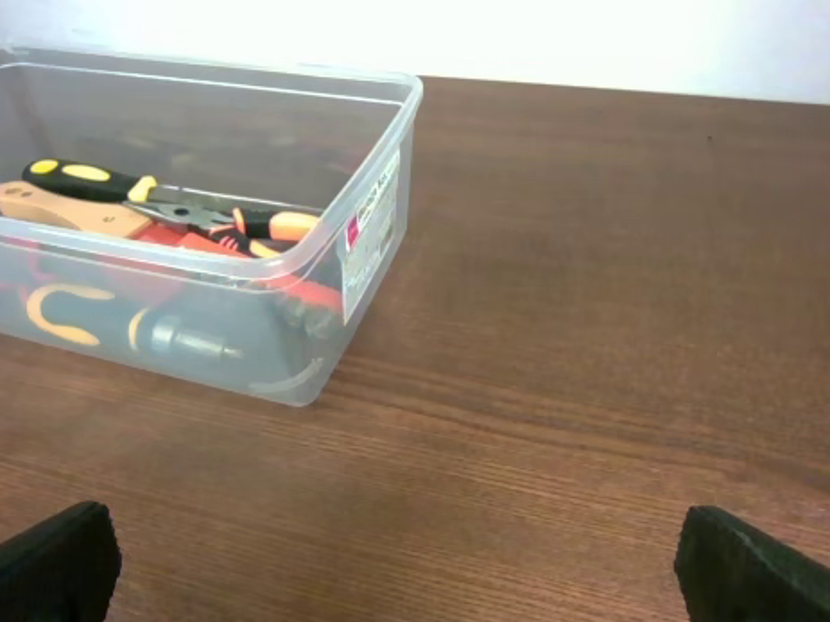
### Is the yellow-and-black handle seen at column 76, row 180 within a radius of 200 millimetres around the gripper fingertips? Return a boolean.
false

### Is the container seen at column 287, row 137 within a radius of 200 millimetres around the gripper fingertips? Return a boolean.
false

